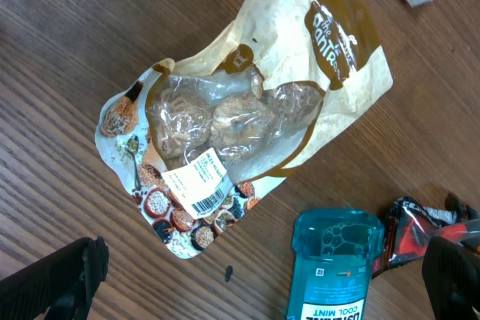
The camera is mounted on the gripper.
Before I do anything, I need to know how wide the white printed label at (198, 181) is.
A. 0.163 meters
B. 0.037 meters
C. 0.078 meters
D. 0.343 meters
B
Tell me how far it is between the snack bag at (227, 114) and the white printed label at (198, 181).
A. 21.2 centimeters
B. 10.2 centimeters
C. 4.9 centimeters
C
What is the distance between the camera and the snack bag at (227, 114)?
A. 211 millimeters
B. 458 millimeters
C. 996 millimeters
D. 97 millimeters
A
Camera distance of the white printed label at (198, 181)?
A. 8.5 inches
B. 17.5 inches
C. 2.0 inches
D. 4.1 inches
A
